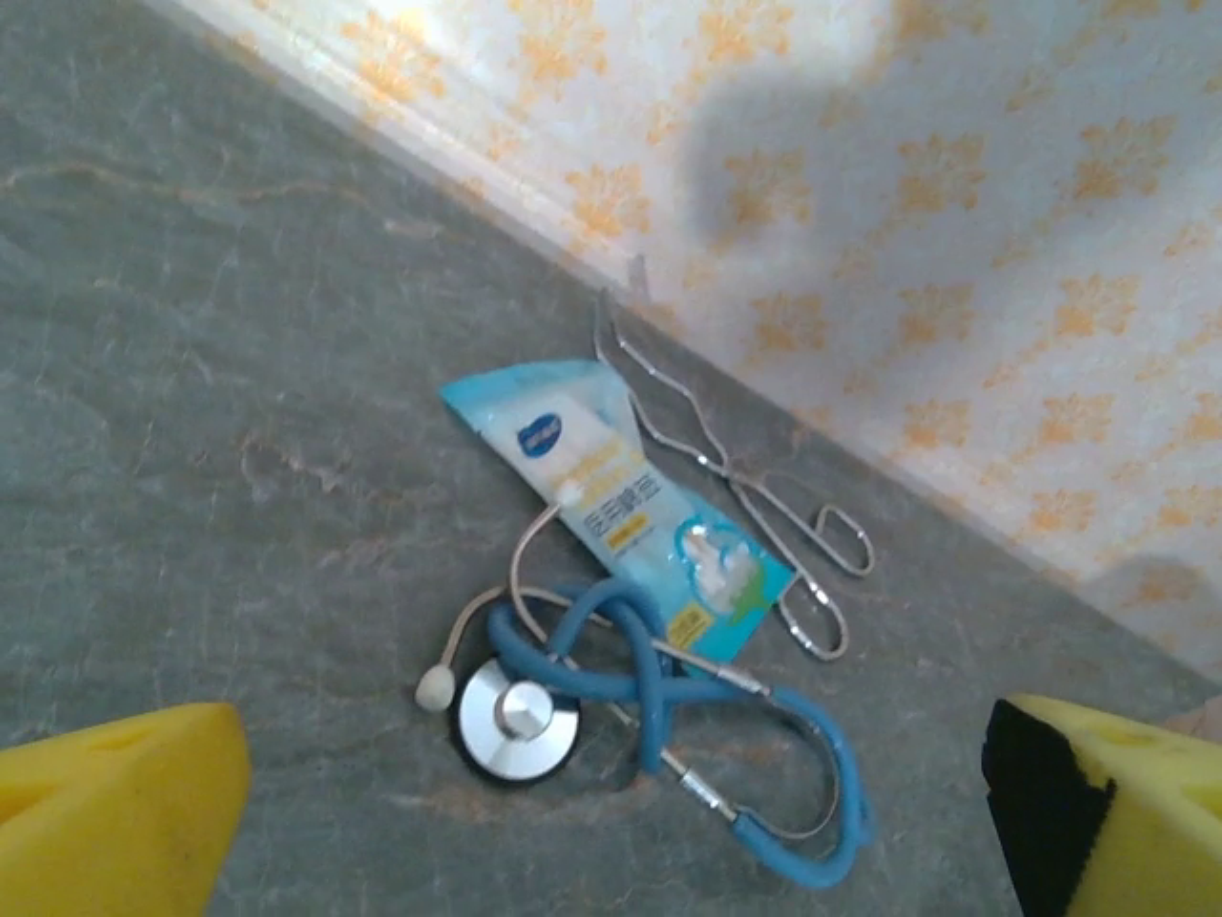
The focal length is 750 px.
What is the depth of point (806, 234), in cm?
45.3
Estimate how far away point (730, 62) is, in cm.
39.2
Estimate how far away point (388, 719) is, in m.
0.242
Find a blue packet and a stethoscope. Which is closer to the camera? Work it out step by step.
Blue packet: pixel (558, 419), depth ≈ 34.1 cm
Stethoscope: pixel (520, 705), depth ≈ 25.3 cm
Compare the depths: 25.3 < 34.1
Answer: stethoscope
